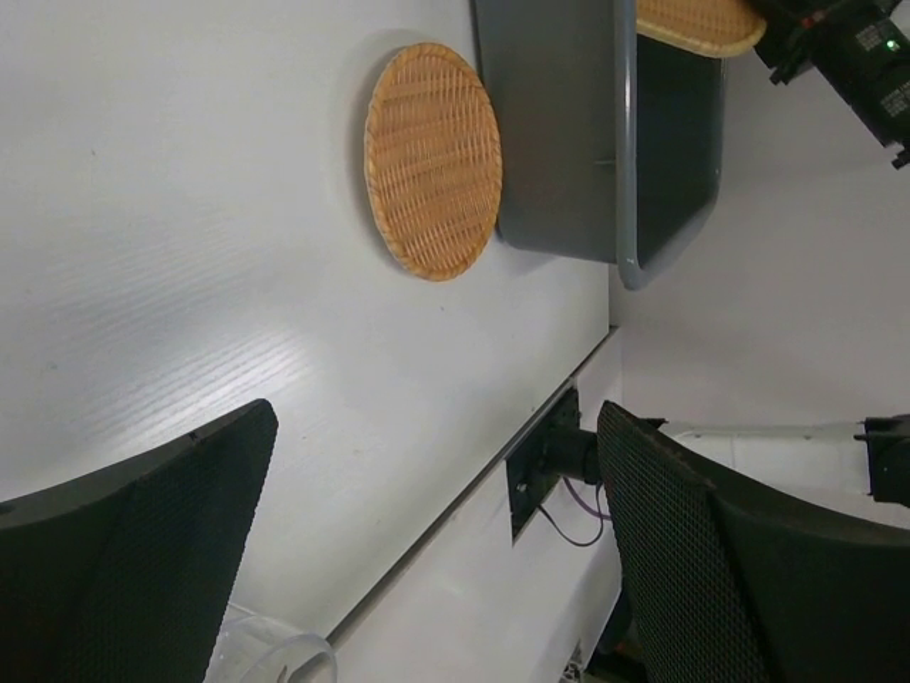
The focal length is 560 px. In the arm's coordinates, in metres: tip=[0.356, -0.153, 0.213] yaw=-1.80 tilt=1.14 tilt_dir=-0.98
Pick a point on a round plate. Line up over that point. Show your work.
Round plate: pixel (432, 160)
Where the gripper would land: (88, 342)
Offset right in the picture: about 0.257 m
Offset up in the picture: about 0.116 m
Picture right, in the arm's axes = (cos(yaw), sin(yaw)) = (cos(-1.80), sin(-1.80)) = (-0.227, -0.974)
Picture up, in the arm's axes = (-sin(yaw), cos(yaw)) = (0.974, -0.227)
Move = offset right * picture right + offset up * picture up = 0.257 * (-0.227, -0.974) + 0.116 * (0.974, -0.227) = (0.055, -0.277) m
New position = tip + move = (0.356, -0.153) + (0.055, -0.277) = (0.411, -0.430) m
Length of the move = sqrt(0.055^2 + (-0.277)^2) = 0.282 m
Lined up to begin with (within 0.02 m)? 0.282 >= 0.02, so no
